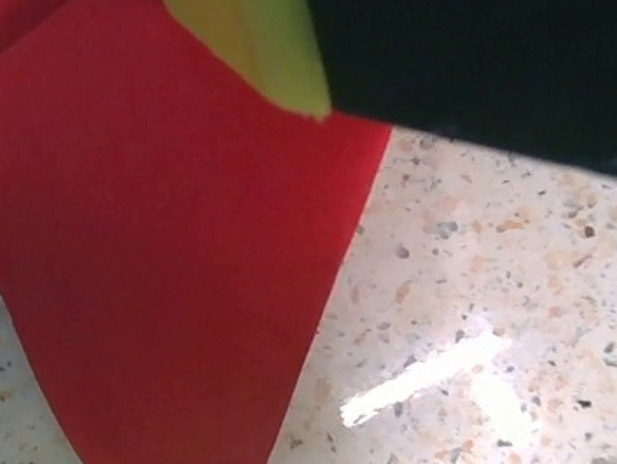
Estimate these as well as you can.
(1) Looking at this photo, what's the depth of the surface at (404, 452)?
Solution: The surface at (404, 452) sits about 0.120 m away.
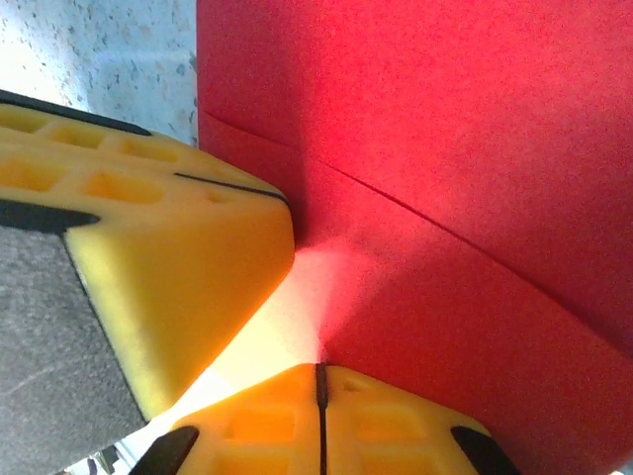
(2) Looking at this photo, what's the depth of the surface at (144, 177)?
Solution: The surface at (144, 177) sits about 0.062 m away.
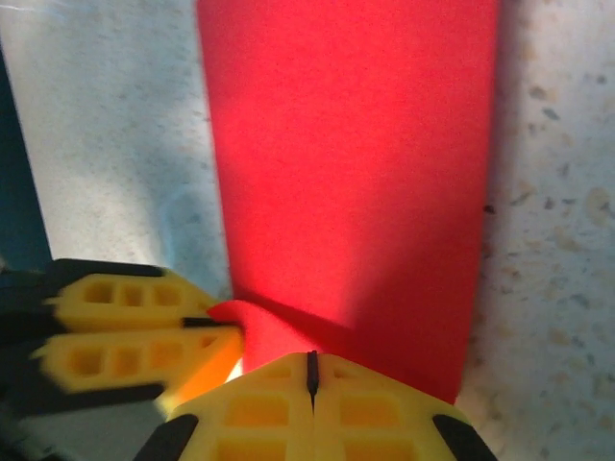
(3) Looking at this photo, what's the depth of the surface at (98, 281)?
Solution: The surface at (98, 281) sits about 0.135 m away.
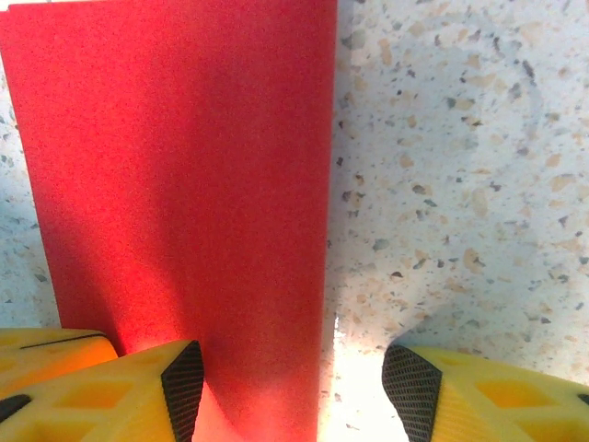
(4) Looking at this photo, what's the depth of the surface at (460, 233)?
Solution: The surface at (460, 233) sits about 0.077 m away.
